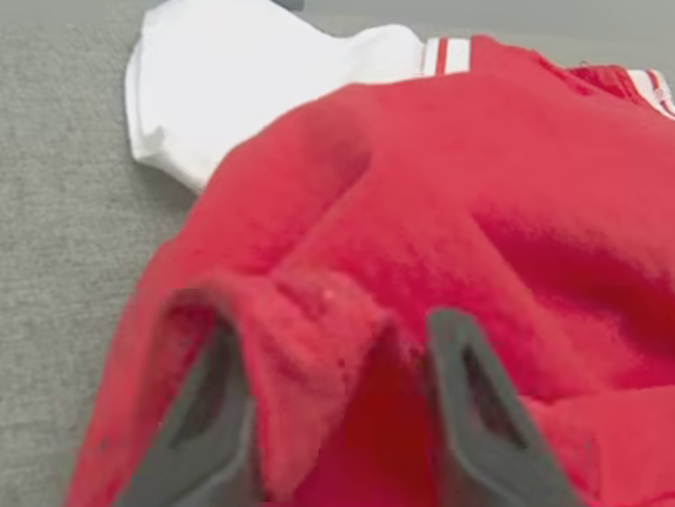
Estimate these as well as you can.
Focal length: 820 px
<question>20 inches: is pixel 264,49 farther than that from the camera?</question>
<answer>No</answer>
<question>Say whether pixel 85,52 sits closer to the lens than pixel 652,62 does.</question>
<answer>Yes</answer>
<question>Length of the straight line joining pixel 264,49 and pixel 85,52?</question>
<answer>Around 2.2 inches</answer>
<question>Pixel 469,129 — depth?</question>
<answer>Around 7.1 inches</answer>
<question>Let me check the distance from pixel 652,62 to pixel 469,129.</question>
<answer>Around 9.3 inches</answer>
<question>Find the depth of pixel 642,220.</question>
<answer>Around 7.0 inches</answer>
